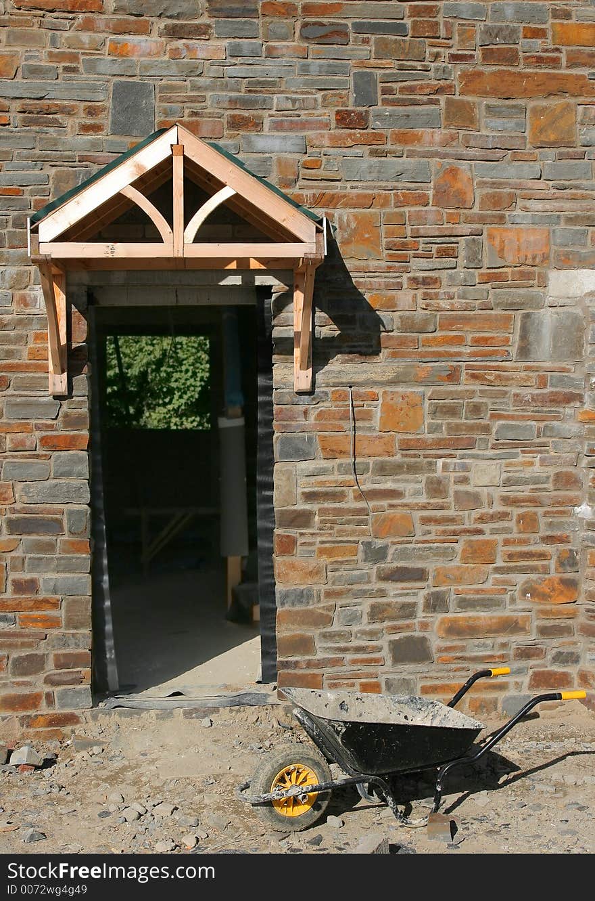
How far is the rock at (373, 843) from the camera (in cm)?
417.6
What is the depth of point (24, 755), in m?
5.168
